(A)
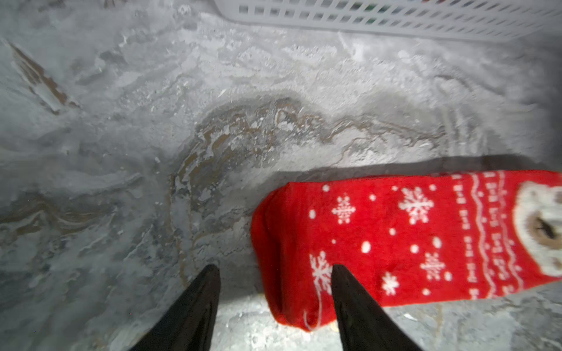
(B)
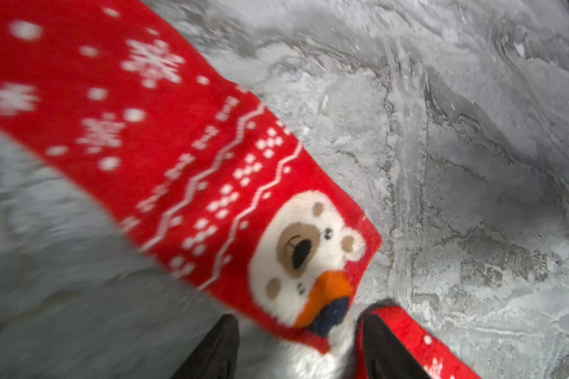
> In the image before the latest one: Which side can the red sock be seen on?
right
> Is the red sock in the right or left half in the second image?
left
